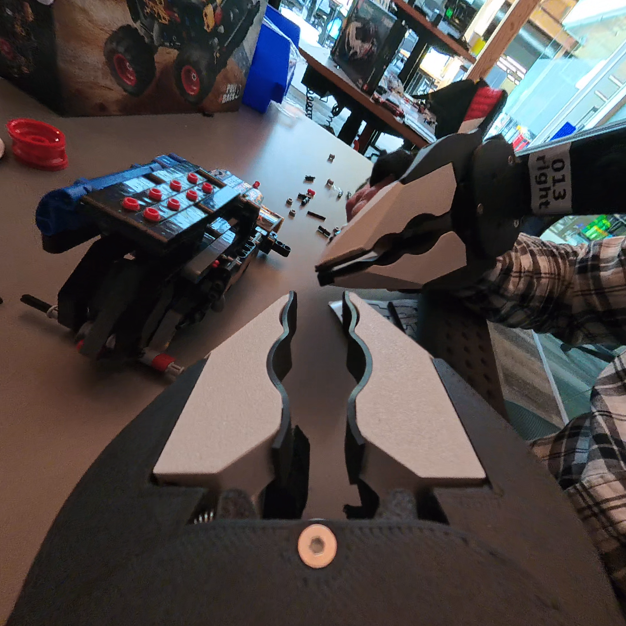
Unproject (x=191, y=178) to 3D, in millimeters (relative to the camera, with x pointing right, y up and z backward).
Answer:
(-60, 67, -162)

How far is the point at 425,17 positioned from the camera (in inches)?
85.86

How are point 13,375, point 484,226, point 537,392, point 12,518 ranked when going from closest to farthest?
point 12,518
point 13,375
point 484,226
point 537,392

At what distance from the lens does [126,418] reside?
156 mm

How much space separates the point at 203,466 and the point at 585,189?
23.0cm

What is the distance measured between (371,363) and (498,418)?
0.113 ft

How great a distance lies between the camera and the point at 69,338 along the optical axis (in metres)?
0.170

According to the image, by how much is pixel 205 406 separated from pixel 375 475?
44 millimetres

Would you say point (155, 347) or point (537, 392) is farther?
point (537, 392)

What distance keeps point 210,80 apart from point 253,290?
30.8 cm

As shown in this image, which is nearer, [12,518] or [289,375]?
[12,518]

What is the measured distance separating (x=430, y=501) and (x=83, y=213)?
0.483ft

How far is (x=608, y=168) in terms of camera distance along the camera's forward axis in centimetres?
16.1

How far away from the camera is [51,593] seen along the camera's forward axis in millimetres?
46

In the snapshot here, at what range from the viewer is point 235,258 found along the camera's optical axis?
19.9cm

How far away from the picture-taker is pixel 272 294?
26.5cm

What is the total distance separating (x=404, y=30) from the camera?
134.0cm

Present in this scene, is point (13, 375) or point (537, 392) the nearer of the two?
point (13, 375)

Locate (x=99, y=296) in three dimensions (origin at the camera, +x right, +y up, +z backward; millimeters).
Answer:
(-95, 7, -142)

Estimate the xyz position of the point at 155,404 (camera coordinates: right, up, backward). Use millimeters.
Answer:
(-40, -23, -79)

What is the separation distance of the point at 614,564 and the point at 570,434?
11.7 cm

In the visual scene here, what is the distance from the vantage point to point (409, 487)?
0.198 ft

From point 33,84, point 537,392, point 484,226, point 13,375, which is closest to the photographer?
point 13,375
